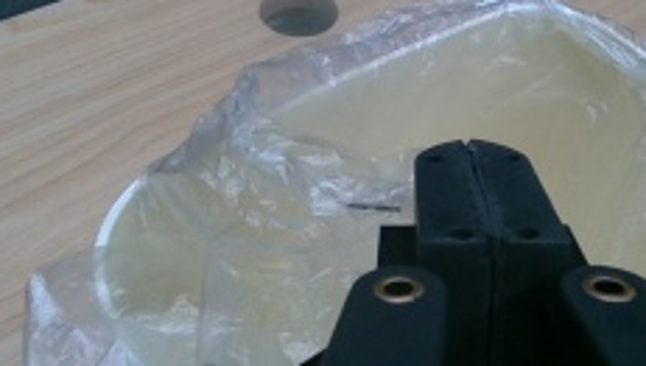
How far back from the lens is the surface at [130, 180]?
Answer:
Roughly 31.2 centimetres
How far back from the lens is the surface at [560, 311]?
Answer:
Roughly 7.0 centimetres
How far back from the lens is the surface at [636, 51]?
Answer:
Roughly 16.4 centimetres
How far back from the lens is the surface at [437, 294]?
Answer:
Roughly 7.1 centimetres
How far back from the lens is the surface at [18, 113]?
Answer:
Roughly 33.5 centimetres
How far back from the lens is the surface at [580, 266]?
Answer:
Roughly 7.4 centimetres
